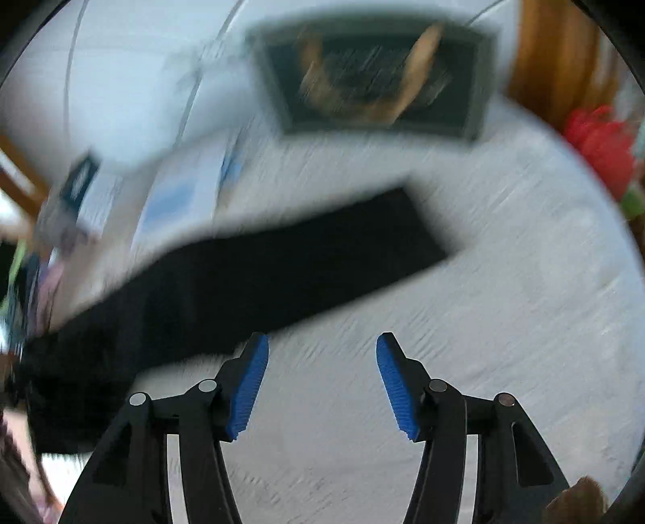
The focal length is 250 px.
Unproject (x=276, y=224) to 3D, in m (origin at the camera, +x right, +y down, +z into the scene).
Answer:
(-0.049, -0.051, 0.267)

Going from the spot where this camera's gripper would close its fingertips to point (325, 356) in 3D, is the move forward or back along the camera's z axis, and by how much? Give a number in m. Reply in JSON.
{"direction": "forward", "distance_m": 0.069}

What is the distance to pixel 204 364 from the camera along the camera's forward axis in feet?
0.685

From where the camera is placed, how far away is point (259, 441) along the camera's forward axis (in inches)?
6.74

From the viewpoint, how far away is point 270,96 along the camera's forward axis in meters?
0.248

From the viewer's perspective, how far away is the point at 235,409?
0.220 ft

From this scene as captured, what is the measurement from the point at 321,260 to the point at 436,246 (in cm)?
11.5

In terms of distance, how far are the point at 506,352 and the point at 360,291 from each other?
0.151m

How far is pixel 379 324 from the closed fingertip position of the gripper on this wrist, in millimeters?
89

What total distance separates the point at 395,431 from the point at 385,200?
226 millimetres

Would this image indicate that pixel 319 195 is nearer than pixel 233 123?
Yes

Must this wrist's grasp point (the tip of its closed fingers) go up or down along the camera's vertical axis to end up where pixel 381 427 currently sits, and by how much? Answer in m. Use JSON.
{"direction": "down", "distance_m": 0.087}

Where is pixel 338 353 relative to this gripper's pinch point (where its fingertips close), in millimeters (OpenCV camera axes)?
(14, 31, 69)

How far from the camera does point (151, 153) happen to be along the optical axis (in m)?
0.511

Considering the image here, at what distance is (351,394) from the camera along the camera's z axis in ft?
0.594

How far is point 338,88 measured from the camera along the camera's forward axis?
0.739 feet

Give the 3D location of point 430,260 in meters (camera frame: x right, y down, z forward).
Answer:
(0.104, -0.011, 0.220)

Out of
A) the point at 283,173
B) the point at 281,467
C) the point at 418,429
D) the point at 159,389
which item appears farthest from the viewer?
the point at 283,173

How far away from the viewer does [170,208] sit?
0.305 meters

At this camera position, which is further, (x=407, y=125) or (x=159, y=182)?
(x=159, y=182)

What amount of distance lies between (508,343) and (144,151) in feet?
2.738

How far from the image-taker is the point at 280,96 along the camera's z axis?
246 mm

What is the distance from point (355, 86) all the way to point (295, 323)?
0.851 feet

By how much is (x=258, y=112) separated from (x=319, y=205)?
301 mm

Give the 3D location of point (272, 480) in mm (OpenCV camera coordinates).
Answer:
(-41, 178, 152)

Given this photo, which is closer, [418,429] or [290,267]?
[418,429]

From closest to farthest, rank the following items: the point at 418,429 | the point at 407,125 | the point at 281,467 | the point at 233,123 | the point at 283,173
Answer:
the point at 418,429 → the point at 281,467 → the point at 407,125 → the point at 283,173 → the point at 233,123
